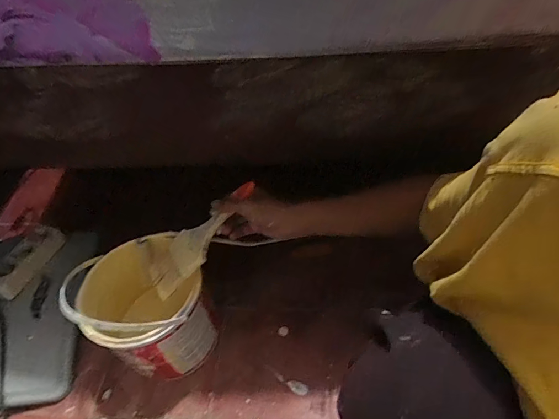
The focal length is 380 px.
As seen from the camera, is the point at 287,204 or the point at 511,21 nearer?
the point at 511,21

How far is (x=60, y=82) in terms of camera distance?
1.496ft

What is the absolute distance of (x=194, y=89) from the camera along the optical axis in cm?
45.2

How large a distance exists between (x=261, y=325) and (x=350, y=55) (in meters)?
0.505

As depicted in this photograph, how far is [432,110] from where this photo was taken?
468 millimetres

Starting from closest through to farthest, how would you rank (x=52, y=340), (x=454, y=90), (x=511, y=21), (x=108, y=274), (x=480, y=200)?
(x=480, y=200) < (x=511, y=21) < (x=454, y=90) < (x=108, y=274) < (x=52, y=340)

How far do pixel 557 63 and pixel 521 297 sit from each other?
31.2 centimetres

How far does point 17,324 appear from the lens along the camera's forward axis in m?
0.668

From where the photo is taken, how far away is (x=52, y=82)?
0.456 m

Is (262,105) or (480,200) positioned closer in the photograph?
(480,200)

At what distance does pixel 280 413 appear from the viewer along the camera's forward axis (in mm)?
610

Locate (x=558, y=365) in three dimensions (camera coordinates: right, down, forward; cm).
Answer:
(17.1, 9.6, 23.2)

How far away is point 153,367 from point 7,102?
41.8cm

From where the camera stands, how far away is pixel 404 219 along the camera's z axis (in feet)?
1.609

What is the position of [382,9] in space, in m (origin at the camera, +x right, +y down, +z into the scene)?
(0.091, -0.177, 0.334)

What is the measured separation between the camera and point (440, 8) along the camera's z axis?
339mm

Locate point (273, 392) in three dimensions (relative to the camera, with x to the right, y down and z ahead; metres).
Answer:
(-0.009, 0.306, 0.630)

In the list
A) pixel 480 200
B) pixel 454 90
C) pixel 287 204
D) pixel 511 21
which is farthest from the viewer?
pixel 287 204

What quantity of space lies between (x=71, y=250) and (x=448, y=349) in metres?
0.720

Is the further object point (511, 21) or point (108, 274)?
point (108, 274)

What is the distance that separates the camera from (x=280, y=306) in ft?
2.378

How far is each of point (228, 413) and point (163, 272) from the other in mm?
258

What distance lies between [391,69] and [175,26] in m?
0.229
